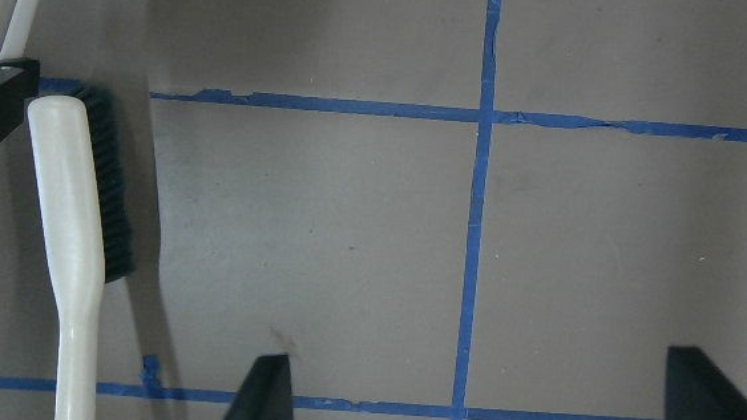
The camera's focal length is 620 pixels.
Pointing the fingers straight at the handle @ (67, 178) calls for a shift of 0.252 metres left and 0.006 metres up.
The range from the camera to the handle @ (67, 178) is 0.408 metres.
